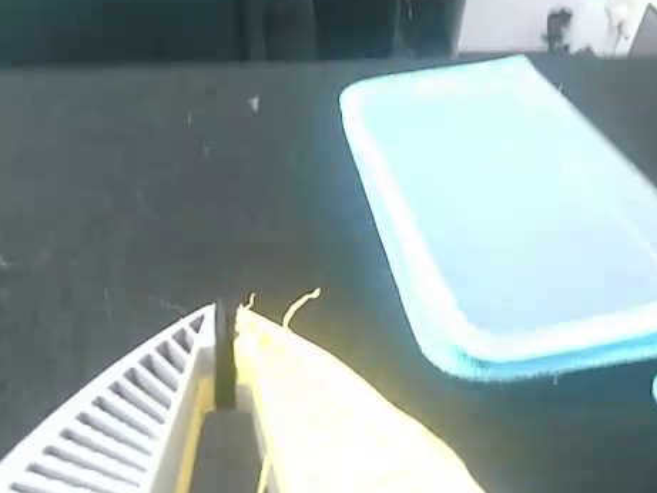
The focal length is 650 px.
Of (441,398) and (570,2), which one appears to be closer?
(441,398)

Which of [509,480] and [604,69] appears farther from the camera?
[604,69]

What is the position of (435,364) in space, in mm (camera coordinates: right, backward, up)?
(46, -285, -51)

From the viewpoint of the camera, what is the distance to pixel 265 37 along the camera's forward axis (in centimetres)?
66.8

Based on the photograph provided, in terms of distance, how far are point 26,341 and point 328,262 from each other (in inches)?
5.84

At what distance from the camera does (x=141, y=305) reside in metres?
0.309

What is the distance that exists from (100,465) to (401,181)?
1.044 ft

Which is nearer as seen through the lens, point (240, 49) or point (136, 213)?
point (136, 213)

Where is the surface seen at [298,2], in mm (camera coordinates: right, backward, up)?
(-30, -653, 248)

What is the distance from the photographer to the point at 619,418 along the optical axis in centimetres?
26.4

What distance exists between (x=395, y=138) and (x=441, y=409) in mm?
210

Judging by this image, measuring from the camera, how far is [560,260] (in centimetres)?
33.8

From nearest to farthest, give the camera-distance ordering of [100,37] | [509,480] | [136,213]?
[509,480] < [136,213] < [100,37]

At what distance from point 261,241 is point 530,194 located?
0.158 meters

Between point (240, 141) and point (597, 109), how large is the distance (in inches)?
9.53

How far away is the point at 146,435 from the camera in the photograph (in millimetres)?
96

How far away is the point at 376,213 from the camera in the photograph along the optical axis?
36.5 centimetres

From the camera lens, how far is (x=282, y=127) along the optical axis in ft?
1.426

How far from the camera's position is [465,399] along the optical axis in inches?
10.61

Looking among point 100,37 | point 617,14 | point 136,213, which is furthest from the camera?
point 617,14

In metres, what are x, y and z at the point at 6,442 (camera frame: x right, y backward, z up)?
(-0.128, -0.253, -0.078)

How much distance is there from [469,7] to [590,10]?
0.272 m

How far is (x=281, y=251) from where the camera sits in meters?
0.338
